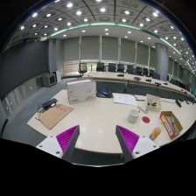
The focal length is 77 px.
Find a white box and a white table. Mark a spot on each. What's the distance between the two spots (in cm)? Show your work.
White box: pixel (80, 90), depth ≈ 78.9 cm
White table: pixel (96, 118), depth ≈ 64.0 cm
Offset in the image plane ≈ 30.4 cm
Depth offset = 78.9 - 64.0 = 14.9 cm
Distance = √(offset in the image plane² + depth offset²) = √(30.4² + 14.9²) = 33.9 cm
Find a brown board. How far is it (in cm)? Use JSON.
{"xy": [54, 115], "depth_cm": 63.6}
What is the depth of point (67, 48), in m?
4.306
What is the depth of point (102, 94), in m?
0.995
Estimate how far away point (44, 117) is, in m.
0.581
